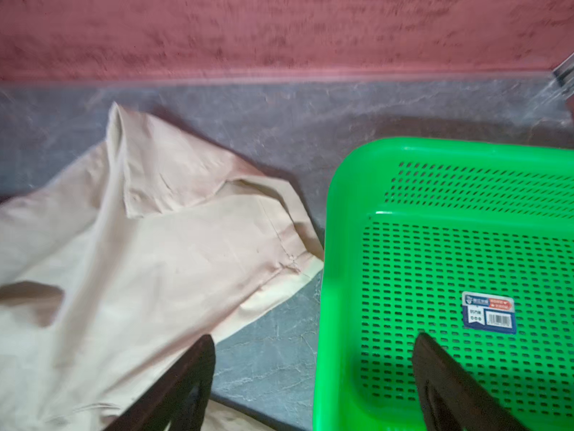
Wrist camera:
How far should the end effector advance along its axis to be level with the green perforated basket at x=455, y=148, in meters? Approx. 0.154 m.
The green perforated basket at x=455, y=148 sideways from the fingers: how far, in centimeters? Best guess: 13.2 cm to the right.
